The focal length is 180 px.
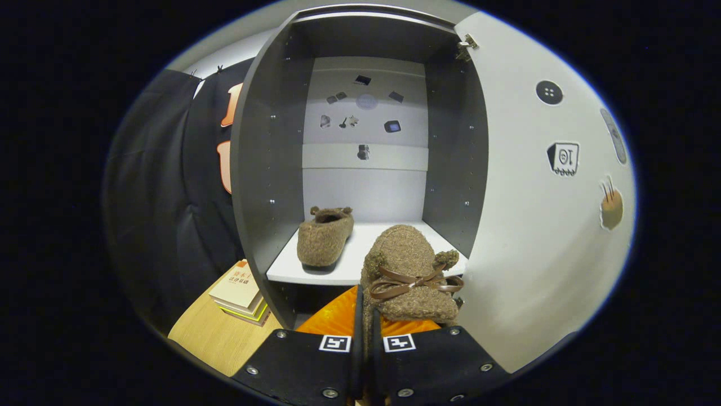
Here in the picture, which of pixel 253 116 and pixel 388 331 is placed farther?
pixel 253 116

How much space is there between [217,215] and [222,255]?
232 mm

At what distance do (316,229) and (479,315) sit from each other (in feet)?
0.911

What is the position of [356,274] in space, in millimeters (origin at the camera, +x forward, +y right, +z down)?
(255, -13, 108)

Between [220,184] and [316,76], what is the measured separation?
0.625 metres

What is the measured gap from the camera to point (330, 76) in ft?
1.268

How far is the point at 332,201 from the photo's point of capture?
1.575 ft

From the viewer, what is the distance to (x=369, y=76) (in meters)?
0.398

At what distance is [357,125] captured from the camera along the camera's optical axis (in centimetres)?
43.3

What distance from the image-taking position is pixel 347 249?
1.089 ft

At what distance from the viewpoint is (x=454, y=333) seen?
6.0 cm

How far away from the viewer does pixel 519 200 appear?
0.154m

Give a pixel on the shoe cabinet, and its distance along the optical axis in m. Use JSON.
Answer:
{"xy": [270, 170], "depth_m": 0.264}

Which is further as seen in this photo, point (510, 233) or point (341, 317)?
point (510, 233)

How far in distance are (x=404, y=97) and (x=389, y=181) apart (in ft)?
0.946

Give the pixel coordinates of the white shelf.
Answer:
[360,256]

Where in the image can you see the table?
(217, 338)

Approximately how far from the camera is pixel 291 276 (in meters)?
0.235

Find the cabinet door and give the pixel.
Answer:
[535, 225]

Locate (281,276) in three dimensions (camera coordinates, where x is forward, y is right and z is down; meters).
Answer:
(0.232, -0.121, 0.110)

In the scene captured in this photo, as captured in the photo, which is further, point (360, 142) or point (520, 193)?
point (360, 142)

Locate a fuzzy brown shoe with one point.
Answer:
[408, 276]
